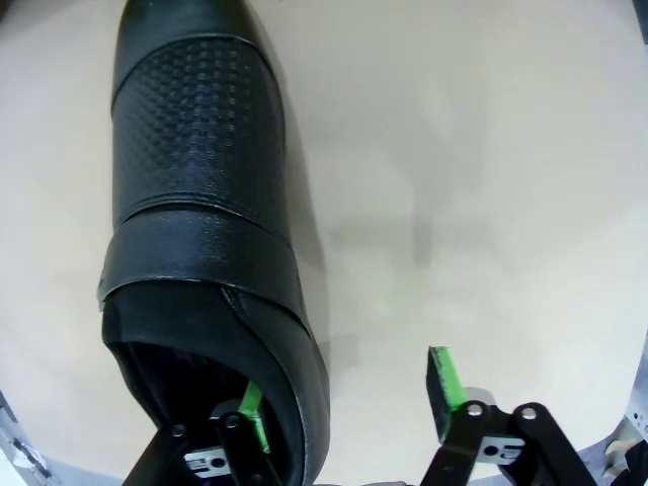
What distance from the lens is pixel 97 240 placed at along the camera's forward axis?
200 mm

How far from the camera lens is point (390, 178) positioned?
0.176 m

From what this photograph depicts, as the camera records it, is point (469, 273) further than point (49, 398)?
No

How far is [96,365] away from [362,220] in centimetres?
21.9

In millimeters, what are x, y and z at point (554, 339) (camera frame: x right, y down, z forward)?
(144, 55, 192)

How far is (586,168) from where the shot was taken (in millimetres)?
163

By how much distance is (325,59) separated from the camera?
162mm

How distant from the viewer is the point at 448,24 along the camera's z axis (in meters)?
0.151

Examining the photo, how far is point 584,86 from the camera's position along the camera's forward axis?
0.494ft

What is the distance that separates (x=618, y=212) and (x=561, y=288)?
0.060m

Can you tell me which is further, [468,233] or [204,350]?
[468,233]

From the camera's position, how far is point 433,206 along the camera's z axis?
0.582 feet

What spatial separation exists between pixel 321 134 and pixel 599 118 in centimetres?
15.9

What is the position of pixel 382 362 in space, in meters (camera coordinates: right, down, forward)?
(0.034, 0.065, 0.204)

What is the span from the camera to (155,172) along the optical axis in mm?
111

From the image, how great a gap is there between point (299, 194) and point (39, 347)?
0.839 feet

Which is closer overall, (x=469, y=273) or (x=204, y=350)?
(x=204, y=350)
